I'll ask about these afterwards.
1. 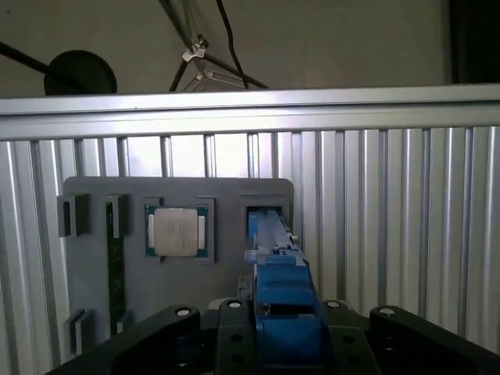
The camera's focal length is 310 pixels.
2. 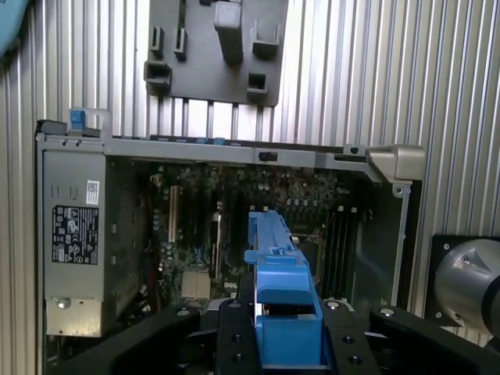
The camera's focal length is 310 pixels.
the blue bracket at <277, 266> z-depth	5.0 inches
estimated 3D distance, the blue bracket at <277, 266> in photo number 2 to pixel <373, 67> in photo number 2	18.2 inches
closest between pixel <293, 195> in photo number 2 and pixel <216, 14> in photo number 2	Pixel <216, 14> in photo number 2
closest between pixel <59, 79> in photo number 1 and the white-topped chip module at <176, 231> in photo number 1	The white-topped chip module at <176, 231> in photo number 1
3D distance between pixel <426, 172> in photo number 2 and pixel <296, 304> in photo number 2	19.0 inches
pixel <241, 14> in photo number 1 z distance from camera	42.1 inches
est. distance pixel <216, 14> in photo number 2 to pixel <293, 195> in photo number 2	10.6 inches
